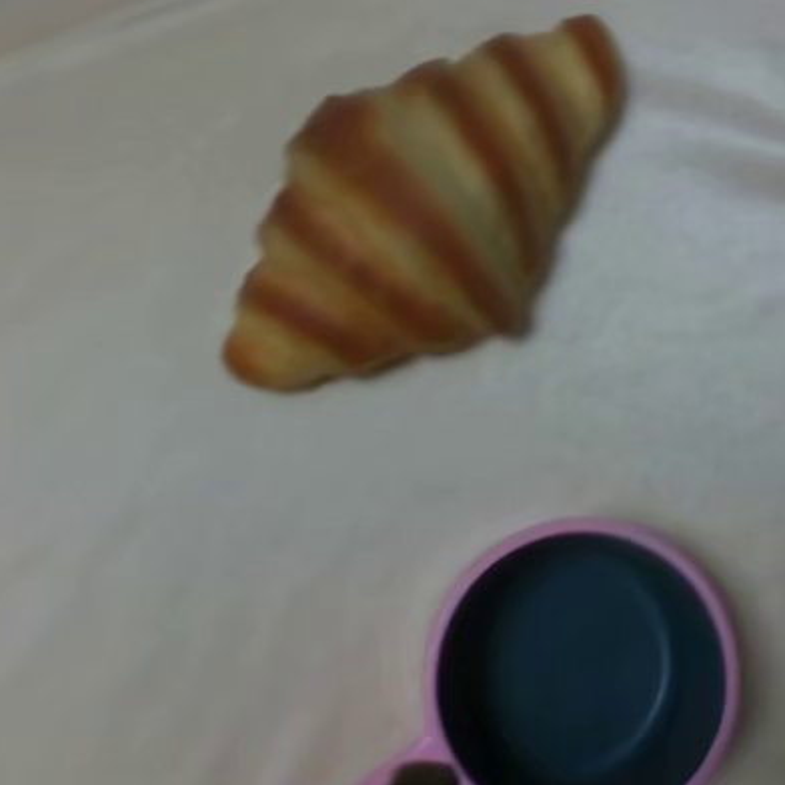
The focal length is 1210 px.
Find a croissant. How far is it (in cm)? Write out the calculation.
Pixel: (411, 227)
Edges: (388, 87), (460, 348)
Apparent span = sqrt((460 - 388)^2 + (348 - 87)^2) = 271 px
True span ≈ 7.6 cm
Distance = focal length * true span / apparent span = 1210 * 7.6 / 271 = 33.9 cm
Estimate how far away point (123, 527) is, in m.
0.362
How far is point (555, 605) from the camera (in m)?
0.366
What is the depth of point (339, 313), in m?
0.338
